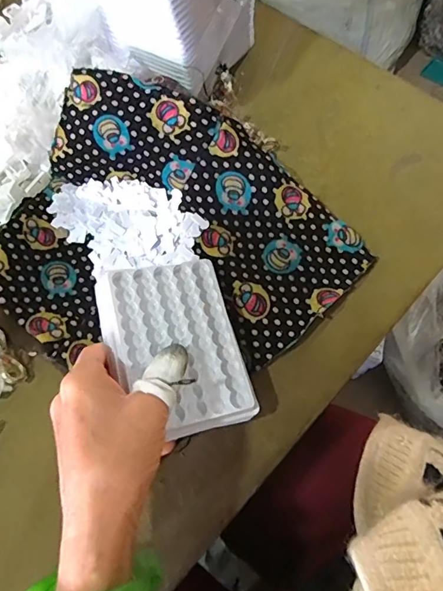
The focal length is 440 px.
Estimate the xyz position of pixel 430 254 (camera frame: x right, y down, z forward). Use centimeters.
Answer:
(18.5, -3.6, 39.6)

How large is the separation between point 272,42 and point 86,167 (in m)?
0.267

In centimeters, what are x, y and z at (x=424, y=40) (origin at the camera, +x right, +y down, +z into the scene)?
(65.3, -82.3, 141.1)

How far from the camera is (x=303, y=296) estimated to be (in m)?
0.368

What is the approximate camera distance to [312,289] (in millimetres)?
371

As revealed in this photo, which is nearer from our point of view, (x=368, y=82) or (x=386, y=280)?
(x=386, y=280)

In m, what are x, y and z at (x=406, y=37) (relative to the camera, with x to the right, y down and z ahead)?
(0.559, -0.781, 1.322)

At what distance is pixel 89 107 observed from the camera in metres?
0.372

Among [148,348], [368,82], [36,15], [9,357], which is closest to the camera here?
[148,348]

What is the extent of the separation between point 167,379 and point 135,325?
0.192ft

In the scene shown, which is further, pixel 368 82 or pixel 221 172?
pixel 368 82

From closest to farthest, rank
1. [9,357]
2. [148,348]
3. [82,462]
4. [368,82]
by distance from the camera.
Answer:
[82,462], [148,348], [9,357], [368,82]

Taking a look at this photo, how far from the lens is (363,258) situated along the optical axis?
1.256 feet

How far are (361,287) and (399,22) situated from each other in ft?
4.217

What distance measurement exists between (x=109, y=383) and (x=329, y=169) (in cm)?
29.7

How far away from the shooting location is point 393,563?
0.797ft

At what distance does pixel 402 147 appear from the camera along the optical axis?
17.24 inches

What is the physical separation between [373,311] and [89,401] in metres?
0.239

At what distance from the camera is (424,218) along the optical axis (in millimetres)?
409

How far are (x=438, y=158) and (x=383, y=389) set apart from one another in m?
0.673

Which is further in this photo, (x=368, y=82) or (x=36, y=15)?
(x=368, y=82)

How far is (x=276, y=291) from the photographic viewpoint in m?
0.368

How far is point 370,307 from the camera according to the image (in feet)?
1.221
